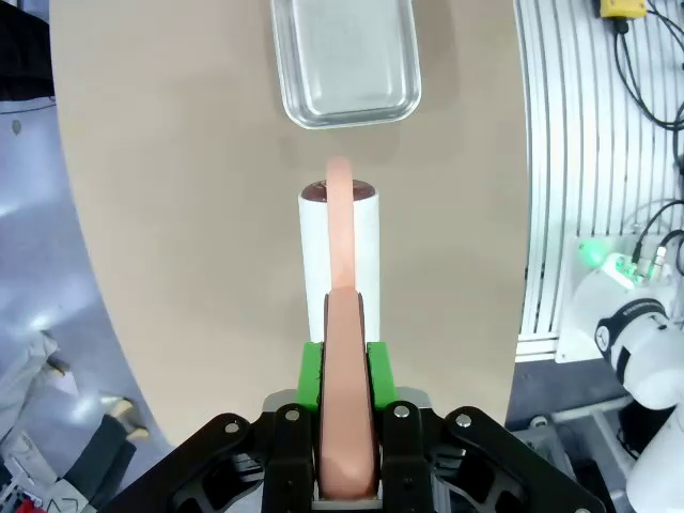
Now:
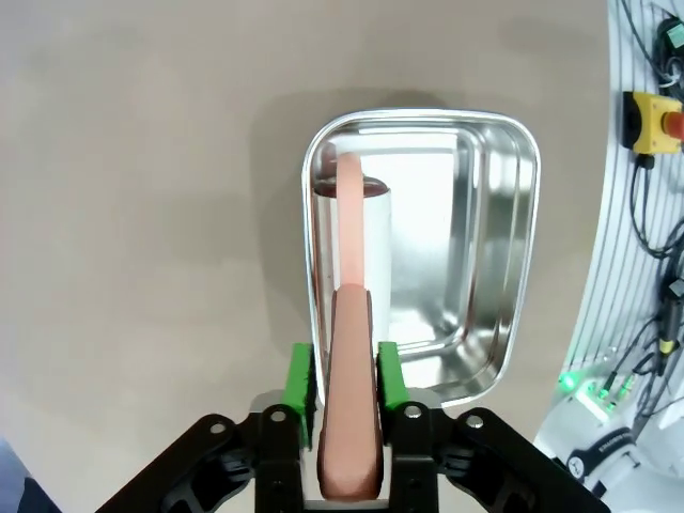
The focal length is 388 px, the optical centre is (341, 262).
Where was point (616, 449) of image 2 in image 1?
[641, 313]
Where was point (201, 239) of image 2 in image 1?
[238, 42]
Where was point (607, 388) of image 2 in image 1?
[635, 262]
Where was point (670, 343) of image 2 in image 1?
out of view
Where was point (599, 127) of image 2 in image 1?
out of view
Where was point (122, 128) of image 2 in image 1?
out of view
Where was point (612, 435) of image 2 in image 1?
[638, 301]
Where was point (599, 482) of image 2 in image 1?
[623, 348]
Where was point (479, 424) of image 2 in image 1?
on the gripper
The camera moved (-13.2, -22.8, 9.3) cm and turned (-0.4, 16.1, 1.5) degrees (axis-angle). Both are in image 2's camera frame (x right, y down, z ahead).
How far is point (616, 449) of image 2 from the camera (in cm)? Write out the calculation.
Same point in image 1: (641, 313)
Lens distortion: too large to triangulate
Depth ≈ 44.1 cm
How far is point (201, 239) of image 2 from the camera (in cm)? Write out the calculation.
Same point in image 1: (238, 42)
Lens distortion: too large to triangulate
Depth ≈ 23.1 cm
